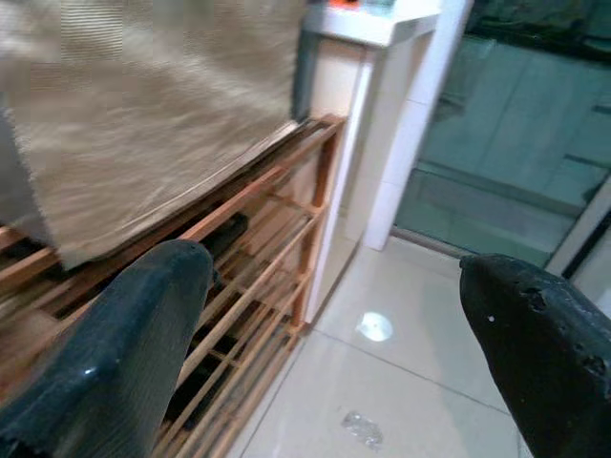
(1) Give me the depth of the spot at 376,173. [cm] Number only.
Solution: 106.9
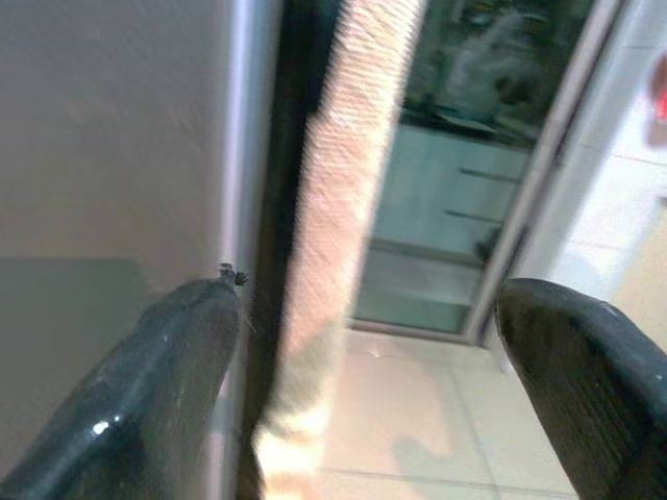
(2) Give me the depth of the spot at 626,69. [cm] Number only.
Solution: 104.5
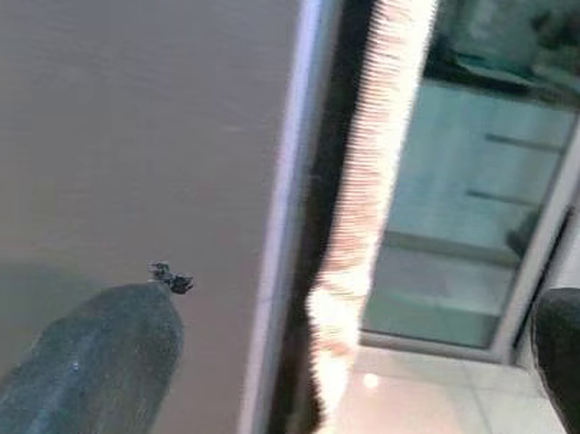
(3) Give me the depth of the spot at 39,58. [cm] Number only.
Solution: 17.5
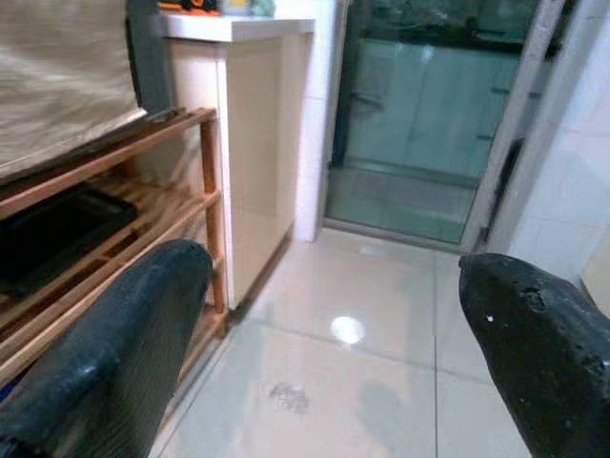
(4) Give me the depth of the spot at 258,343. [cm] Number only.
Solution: 100.7
